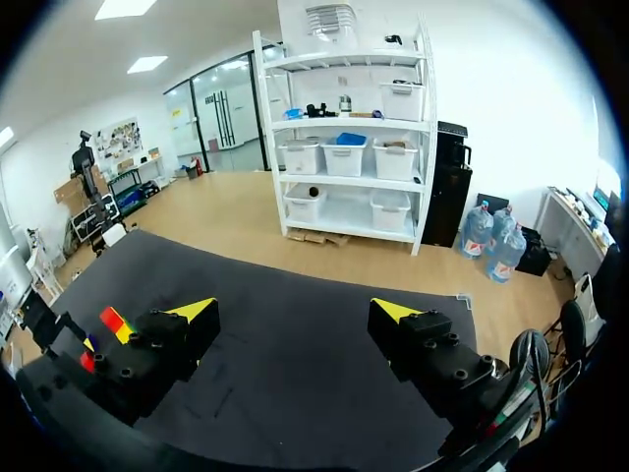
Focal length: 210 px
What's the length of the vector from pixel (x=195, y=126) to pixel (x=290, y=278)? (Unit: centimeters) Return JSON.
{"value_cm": 454.2}
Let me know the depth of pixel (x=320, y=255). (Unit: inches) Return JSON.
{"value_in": 63.6}
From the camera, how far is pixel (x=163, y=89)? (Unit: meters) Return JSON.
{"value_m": 3.176}
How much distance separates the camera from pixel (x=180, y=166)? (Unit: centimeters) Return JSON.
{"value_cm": 435.3}
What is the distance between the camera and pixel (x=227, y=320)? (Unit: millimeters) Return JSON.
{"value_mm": 346}
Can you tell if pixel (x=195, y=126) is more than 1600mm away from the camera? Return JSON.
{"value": true}
